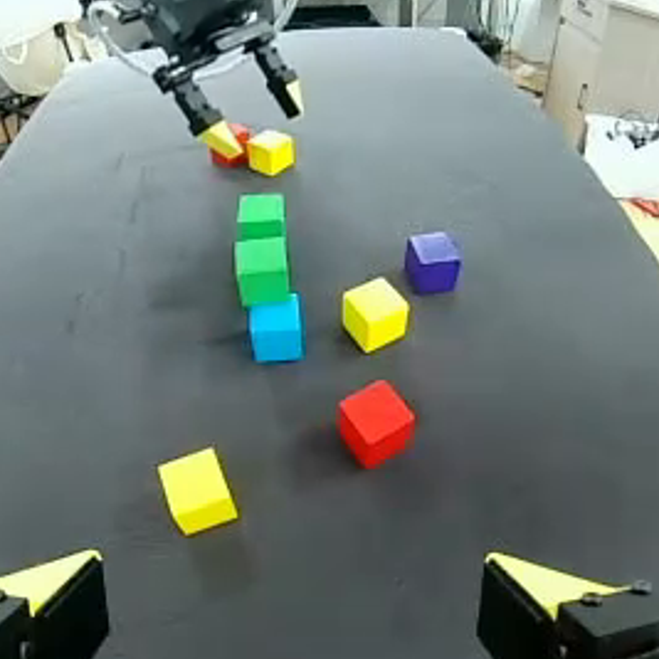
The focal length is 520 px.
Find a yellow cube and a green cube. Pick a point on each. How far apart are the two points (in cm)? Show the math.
Yellow cube: pixel (193, 482), depth ≈ 25.4 cm
Green cube: pixel (257, 260), depth ≈ 30.5 cm
Difference across the image ≈ 12.5 cm
Depth difference = 30.5 − 25.4 = 5.1 cm
Distance = √(difference across the image² + depth difference²) = √(12.5² + 5.1²) = 13.5 cm
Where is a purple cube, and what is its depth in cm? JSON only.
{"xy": [433, 255], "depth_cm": 34.1}
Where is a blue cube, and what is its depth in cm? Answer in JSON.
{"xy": [275, 322], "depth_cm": 31.2}
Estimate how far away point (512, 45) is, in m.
2.172
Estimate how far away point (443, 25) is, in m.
2.476
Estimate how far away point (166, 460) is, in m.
0.294
